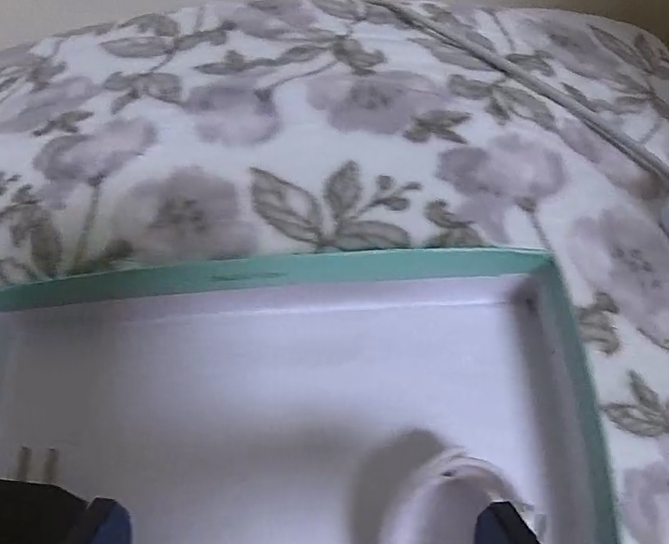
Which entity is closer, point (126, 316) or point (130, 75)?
point (126, 316)

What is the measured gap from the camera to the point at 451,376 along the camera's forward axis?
0.635 ft

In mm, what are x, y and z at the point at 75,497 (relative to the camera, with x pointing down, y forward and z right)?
(73, 151, -87)

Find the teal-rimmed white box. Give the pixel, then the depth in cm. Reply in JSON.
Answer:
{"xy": [263, 276], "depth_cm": 19.4}

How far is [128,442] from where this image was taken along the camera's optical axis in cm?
17.9

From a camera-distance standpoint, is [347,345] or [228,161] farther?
[228,161]

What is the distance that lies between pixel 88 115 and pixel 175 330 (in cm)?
16.8

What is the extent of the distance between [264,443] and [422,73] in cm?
23.1

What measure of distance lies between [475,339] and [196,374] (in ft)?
0.357

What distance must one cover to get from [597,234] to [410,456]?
145mm

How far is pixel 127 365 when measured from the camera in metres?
0.196

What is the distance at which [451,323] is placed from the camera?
0.675 ft

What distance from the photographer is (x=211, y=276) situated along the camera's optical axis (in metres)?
0.193

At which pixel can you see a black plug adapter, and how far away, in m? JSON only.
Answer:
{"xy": [13, 530], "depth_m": 0.134}

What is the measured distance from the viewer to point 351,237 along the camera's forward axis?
0.764 ft

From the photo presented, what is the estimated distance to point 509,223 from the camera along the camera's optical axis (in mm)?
238

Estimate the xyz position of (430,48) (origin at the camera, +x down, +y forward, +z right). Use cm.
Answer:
(-14.5, 31.7, 6.2)

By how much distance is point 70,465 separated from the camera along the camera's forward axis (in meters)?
0.173

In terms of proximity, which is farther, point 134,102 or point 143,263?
point 134,102
